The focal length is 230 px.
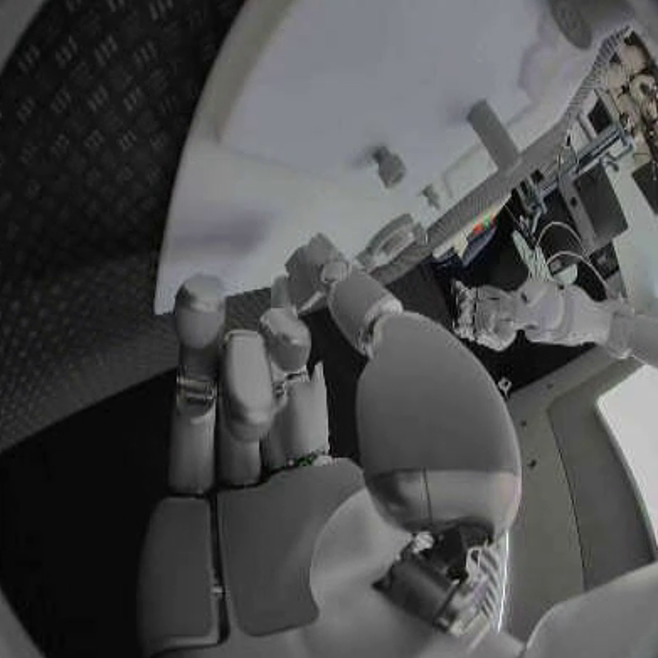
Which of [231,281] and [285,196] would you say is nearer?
[285,196]

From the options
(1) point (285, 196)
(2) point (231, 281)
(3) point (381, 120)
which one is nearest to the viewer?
(3) point (381, 120)

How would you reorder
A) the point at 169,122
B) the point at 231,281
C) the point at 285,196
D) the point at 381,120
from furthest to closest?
the point at 231,281, the point at 285,196, the point at 381,120, the point at 169,122

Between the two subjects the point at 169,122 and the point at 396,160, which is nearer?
the point at 169,122

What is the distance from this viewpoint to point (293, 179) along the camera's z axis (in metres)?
0.103

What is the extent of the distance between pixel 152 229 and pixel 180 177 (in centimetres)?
3.0

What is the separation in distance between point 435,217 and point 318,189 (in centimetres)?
28.8

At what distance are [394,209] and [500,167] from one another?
0.124 meters

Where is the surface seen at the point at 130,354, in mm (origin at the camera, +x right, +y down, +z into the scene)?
(-163, 16, 142)

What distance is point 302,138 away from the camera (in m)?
0.069

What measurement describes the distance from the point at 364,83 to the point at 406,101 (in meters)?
0.027

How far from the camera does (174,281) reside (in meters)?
0.113

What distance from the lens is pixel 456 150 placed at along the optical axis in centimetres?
15.4

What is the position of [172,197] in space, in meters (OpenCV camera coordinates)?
(-0.064, -0.043, 0.073)

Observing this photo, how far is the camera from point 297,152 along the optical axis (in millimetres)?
73

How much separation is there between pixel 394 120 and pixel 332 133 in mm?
32

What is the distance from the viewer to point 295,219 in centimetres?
13.6

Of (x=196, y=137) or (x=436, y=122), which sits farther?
(x=436, y=122)

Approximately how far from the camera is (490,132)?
0.091 meters

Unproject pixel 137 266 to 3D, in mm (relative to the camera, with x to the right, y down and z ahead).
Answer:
(-98, -26, 89)

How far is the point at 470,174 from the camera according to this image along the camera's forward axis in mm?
209

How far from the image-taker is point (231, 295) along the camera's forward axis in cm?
17.6
